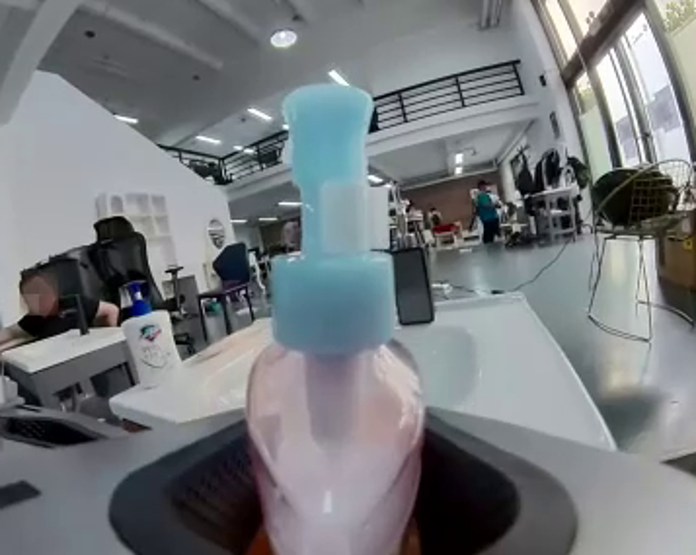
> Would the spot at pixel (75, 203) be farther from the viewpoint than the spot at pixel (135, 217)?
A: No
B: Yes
A
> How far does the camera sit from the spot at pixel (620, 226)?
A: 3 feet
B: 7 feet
A
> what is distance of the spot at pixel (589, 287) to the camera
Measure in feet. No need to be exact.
6 feet.
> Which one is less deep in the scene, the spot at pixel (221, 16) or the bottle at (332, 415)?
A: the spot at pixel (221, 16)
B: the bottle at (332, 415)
B
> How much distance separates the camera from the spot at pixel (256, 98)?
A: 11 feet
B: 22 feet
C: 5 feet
B
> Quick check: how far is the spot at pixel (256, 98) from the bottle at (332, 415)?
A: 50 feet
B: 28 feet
B
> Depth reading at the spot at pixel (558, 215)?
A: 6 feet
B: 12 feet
B
